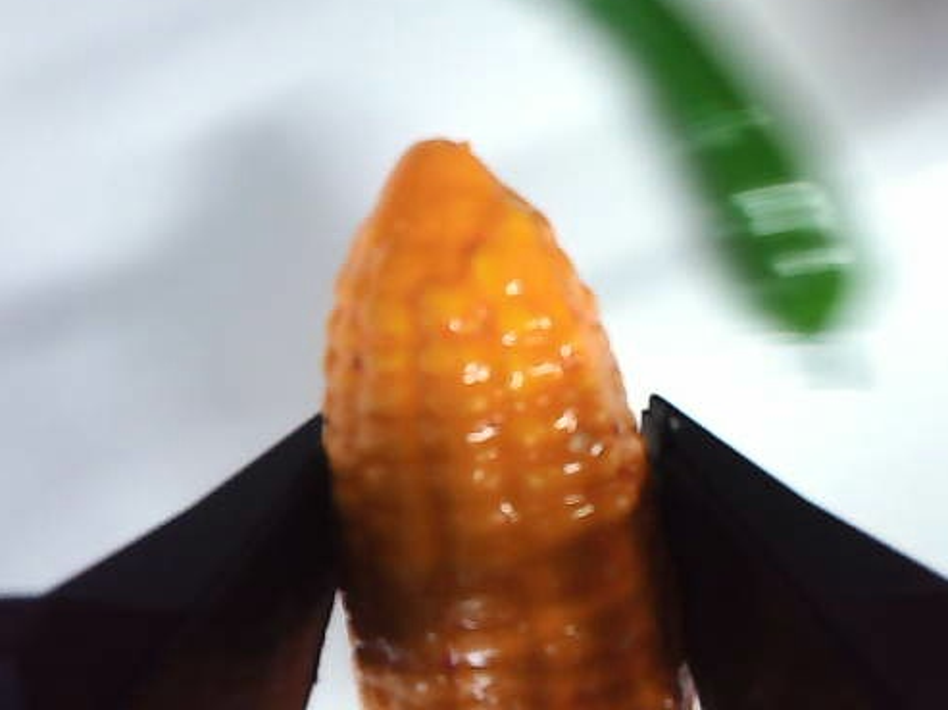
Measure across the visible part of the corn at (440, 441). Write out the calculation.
Actual size ≈ 3.7 cm
Edges: (330, 460), (630, 411)
Size in the image = √((630 - 330)² + (460 - 411)²) = 304 px
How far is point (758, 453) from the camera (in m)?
0.24
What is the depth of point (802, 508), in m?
0.10
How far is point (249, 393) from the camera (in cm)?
21.3
